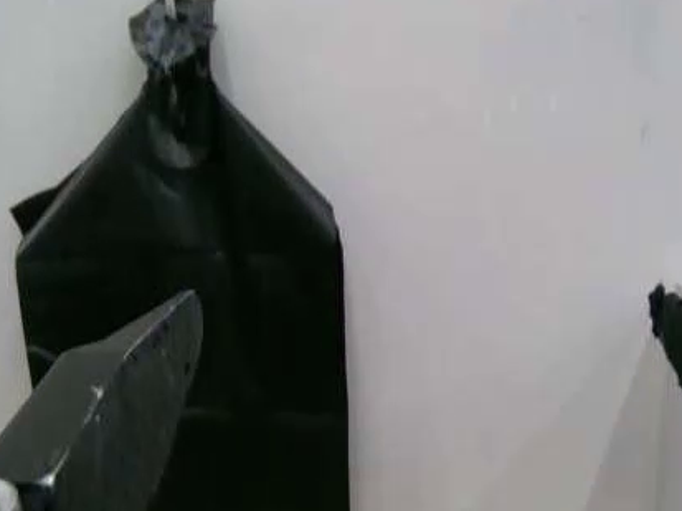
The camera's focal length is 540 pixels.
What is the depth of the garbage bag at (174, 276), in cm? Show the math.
Physical span ~ 29.5 cm
Edges: (19, 281), (342, 272)
Apparent span = sqrt((342 - 19)**2 + (281 - 272)**2) = 323 px
Depth = focal length * physical span / apparent span = 540 * 29.5 / 323 = 49.3 cm
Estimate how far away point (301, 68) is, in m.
0.51
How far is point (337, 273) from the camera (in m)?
0.49
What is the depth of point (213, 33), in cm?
50.0
